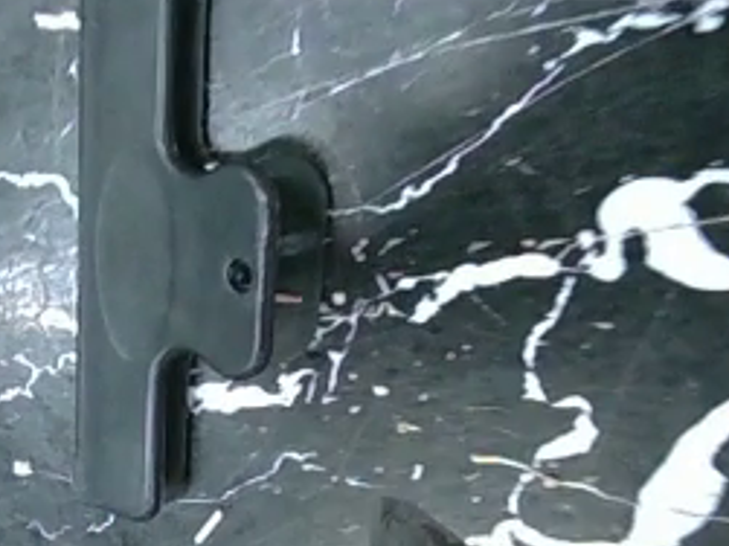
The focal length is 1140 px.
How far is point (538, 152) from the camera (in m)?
0.187
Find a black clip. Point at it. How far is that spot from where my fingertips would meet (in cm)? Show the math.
Where the fingertips would meet: at (183, 532), depth ≈ 14.9 cm
Black clip: at (196, 242), depth ≈ 19.1 cm
Forward = object depth − fingertip depth = 19.1 − 14.9 = 4.2 cm
Right of the fingertips ≈ 0.2 cm
Down from the fingertips ≈ -4.3 cm
Total distance = √(forward² + right² + down²) = √(4.2² + 0.2² + (-4.3)²) = 6.0 cm
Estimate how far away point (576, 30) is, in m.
0.180
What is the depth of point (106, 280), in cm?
20.7
